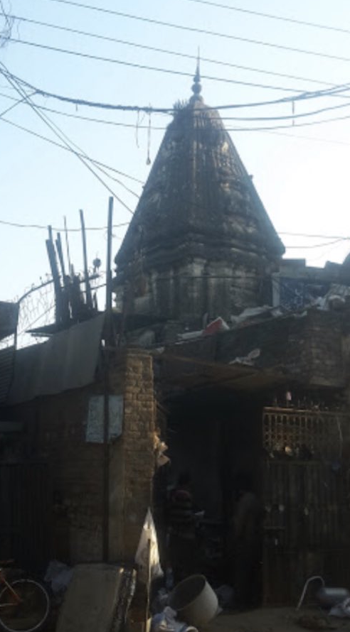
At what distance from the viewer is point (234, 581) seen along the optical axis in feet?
36.1

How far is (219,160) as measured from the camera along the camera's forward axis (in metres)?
20.4

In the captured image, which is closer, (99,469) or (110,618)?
(110,618)

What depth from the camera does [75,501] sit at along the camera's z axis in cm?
1013

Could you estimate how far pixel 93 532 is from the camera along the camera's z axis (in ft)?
31.5

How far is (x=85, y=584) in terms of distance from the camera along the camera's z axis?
856 cm

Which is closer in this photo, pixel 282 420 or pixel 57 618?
pixel 57 618

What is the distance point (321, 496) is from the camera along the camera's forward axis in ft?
35.6

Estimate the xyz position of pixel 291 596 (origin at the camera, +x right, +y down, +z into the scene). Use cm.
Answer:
(153, 371, 1032)

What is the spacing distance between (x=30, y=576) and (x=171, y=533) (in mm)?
2210

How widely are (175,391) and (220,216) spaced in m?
8.69

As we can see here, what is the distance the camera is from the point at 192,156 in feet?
66.2

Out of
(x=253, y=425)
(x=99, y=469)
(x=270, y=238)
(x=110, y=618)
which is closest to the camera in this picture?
(x=110, y=618)

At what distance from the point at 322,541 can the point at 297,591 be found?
2.57 feet

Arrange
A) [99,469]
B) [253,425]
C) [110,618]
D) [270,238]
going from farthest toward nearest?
[270,238], [253,425], [99,469], [110,618]

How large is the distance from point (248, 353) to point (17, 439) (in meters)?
3.83

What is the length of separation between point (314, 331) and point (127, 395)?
3307mm

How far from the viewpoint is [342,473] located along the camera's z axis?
11.1 m

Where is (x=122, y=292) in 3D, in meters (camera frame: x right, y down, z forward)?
(-1.28, -0.56, 19.08)

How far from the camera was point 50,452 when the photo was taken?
1098cm

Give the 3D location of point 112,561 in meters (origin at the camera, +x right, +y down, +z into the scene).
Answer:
(-0.73, 2.84, 9.08)

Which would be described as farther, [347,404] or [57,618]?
[347,404]

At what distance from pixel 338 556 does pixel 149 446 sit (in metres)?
3.38
